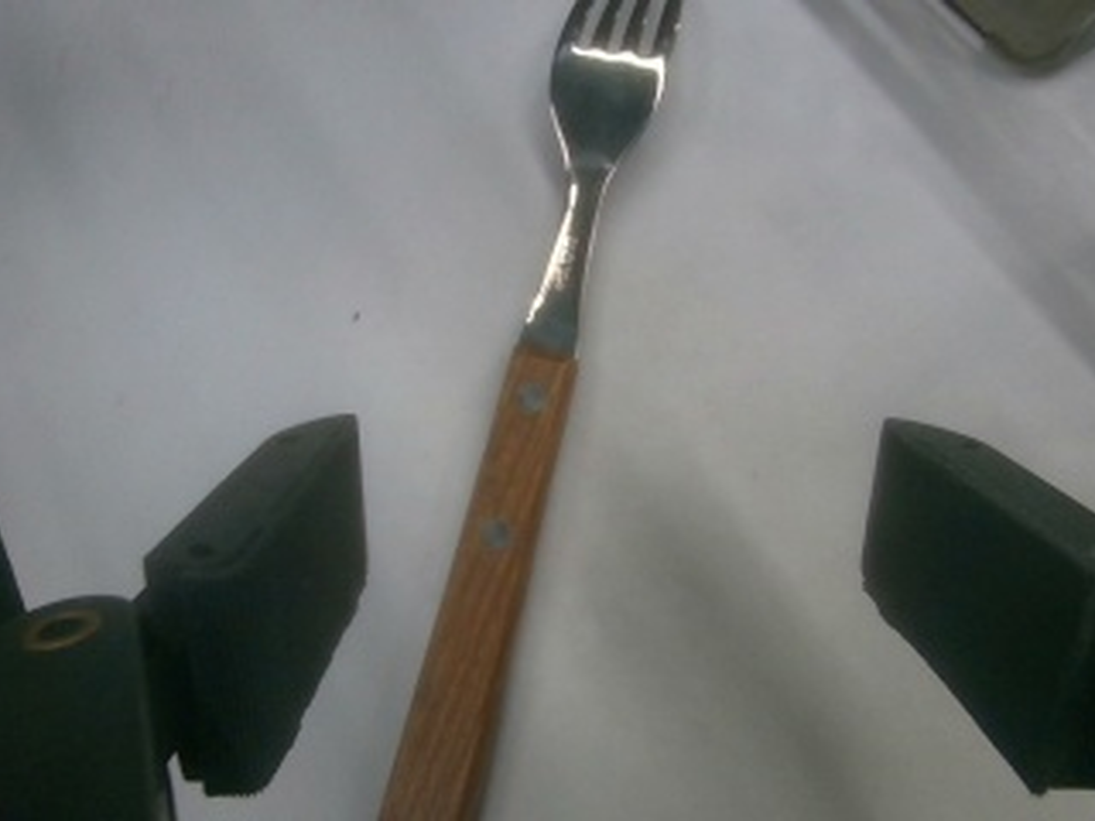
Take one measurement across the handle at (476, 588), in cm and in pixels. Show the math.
Actual span ≈ 1.4 cm
Endpoints: (449, 581), (522, 600)
Apparent span = √((522 − 449)² + (600 − 581)²) = 75 px
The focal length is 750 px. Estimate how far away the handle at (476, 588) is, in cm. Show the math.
Distance = focal length × actual span ÷ apparent span = 750 × 1.4 ÷ 75 = 14.0 cm
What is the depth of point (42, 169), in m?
0.183
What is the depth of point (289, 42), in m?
0.185
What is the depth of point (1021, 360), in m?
0.147
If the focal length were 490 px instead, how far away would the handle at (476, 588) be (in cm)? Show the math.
Distance = focal length × actual span ÷ apparent span = 490 × 1.4 ÷ 75 = 9.1 cm
